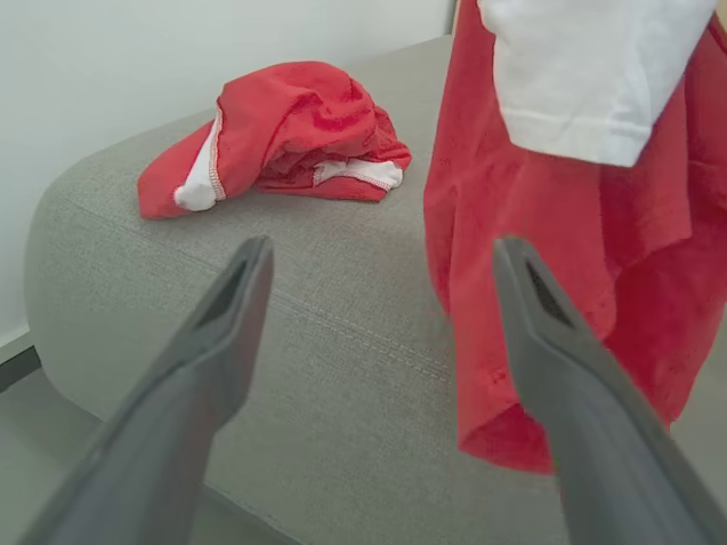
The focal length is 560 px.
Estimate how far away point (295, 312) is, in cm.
41.3
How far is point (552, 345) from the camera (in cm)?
9.5
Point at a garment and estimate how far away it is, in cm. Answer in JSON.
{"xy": [299, 138], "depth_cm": 43.1}
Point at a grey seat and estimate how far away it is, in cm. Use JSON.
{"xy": [339, 464], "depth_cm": 41.3}
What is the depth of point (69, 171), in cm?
51.3
